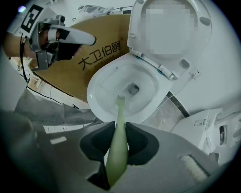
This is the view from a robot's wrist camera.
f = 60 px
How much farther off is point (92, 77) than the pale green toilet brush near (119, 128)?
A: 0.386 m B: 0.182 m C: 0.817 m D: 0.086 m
B: 0.182 m
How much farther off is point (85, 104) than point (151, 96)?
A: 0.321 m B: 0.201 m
A: 0.321 m
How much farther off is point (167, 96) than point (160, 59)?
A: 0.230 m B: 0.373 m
B: 0.373 m
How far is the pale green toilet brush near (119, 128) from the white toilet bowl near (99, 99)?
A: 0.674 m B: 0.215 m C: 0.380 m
B: 0.215 m
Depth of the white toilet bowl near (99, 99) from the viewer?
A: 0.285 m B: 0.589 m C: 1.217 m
A: 0.285 m
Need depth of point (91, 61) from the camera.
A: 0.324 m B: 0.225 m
A: 0.324 m
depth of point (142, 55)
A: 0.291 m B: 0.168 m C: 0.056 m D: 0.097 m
A: 0.291 m
